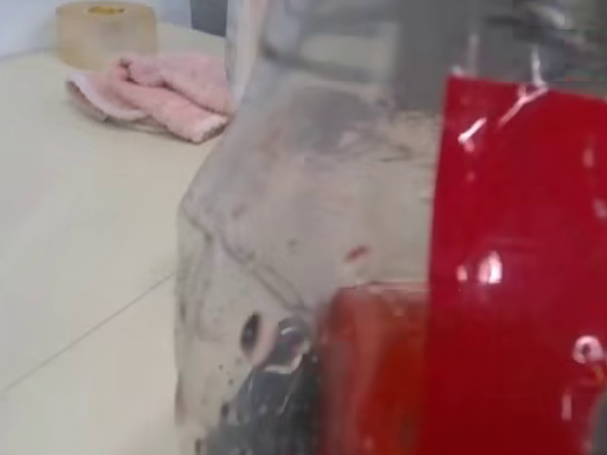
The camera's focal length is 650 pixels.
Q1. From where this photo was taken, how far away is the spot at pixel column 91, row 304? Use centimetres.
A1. 33.9 centimetres.

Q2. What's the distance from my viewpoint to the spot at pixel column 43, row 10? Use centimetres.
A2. 71.6 centimetres.

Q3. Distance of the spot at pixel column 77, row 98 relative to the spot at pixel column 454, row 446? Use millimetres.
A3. 543 millimetres.

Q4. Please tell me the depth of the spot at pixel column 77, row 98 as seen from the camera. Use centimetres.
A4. 55.2 centimetres.

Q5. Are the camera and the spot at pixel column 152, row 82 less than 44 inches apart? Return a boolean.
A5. True

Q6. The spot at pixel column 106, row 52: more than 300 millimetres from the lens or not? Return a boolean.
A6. True

